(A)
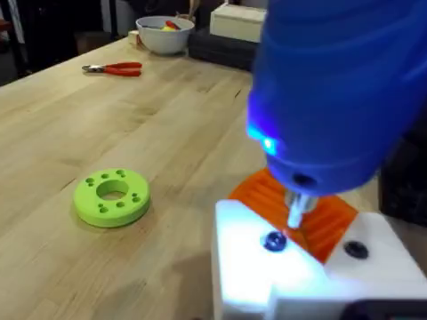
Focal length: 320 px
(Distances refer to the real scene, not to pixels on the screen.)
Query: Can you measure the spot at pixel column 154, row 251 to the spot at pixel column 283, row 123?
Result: 27.2 cm.
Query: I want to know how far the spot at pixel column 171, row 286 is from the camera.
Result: 30.9 cm.
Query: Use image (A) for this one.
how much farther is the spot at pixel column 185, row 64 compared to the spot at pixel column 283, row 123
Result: 70.9 cm.
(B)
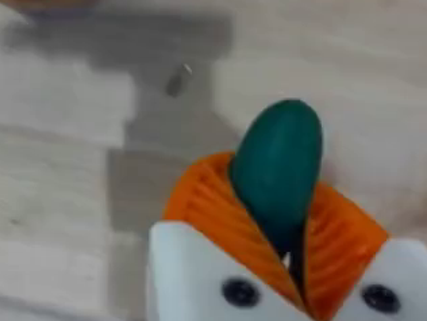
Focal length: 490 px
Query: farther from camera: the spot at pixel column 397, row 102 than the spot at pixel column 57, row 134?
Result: Yes.
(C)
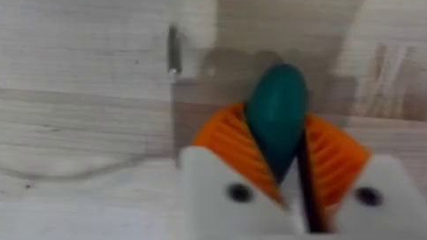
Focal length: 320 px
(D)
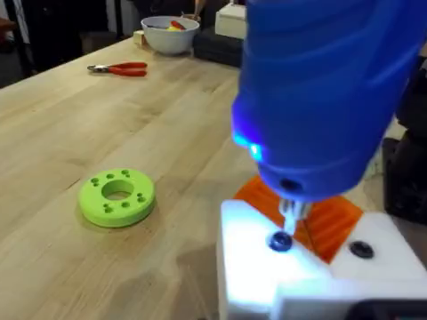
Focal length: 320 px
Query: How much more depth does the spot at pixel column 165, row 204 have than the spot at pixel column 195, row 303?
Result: 10.2 cm.
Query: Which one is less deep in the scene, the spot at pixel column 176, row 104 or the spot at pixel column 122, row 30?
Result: The spot at pixel column 176, row 104.
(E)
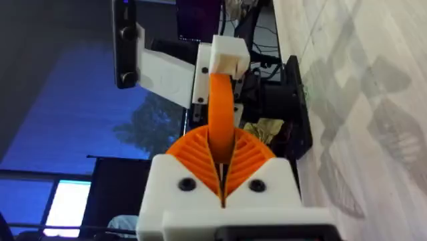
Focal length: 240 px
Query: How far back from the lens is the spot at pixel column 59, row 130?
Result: 233.4 cm.
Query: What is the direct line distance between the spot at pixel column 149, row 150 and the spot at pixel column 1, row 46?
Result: 205.3 cm.
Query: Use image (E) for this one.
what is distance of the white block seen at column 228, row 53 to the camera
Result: 21.8 cm.
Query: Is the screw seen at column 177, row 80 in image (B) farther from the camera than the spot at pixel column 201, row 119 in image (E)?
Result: Yes.
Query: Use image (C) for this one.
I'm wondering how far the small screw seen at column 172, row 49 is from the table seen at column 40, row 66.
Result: 7.2 cm.
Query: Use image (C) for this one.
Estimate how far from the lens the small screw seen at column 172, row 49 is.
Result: 17.1 cm.
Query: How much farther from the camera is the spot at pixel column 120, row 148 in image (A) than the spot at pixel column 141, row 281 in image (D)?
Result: 17.9 cm.
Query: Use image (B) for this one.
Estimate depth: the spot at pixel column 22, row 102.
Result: 36.8 cm.
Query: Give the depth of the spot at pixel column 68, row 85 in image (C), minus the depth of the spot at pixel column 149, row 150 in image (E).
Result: -218.9 cm.
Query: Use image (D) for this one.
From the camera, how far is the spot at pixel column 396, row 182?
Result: 45.4 cm.
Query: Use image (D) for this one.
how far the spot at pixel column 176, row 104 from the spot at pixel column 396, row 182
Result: 39.5 cm.
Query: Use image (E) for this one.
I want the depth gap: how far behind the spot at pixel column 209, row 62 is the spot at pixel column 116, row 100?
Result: 228.6 cm.
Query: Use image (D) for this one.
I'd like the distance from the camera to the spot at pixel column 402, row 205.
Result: 41.6 cm.
